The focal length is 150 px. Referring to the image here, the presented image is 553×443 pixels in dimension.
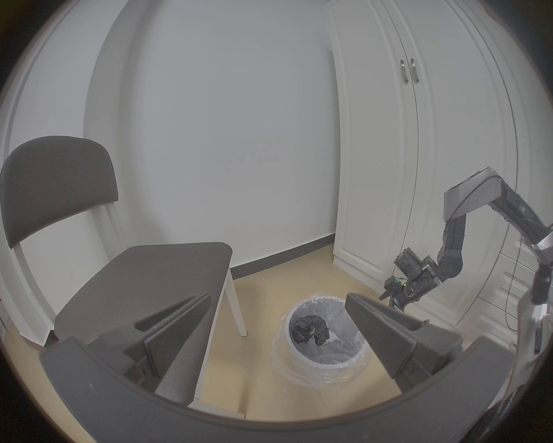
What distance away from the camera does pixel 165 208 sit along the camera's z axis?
0.586 meters

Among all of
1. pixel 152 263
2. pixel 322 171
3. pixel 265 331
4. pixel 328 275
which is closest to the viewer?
pixel 152 263

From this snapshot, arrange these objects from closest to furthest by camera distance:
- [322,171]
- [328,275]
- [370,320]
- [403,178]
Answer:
[370,320]
[403,178]
[328,275]
[322,171]

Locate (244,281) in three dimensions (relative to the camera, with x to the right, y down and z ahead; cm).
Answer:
(-19.9, 35.9, 86.1)

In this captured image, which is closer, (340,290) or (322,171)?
(340,290)

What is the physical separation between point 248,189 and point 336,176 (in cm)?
66.6

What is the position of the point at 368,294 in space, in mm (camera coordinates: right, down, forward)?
(500, 391, 682)

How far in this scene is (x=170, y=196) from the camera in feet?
1.915

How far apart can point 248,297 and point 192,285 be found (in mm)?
580

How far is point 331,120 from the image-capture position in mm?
861

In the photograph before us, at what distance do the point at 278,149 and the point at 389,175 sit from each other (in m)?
0.566

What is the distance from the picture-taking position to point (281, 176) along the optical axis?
2.699 ft

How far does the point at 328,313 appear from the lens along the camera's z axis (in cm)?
43.1

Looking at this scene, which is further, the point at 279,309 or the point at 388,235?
the point at 279,309

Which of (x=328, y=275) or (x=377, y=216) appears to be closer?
(x=377, y=216)

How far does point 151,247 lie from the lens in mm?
361

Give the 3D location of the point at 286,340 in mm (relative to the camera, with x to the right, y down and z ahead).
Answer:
(24, 297, 312)

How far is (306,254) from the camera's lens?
110.2cm

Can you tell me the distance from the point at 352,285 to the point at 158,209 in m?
1.086

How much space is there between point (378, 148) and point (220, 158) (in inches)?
28.39

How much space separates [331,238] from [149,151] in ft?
4.277

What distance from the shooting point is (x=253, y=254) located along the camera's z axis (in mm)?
886

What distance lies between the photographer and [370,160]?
58.3 centimetres
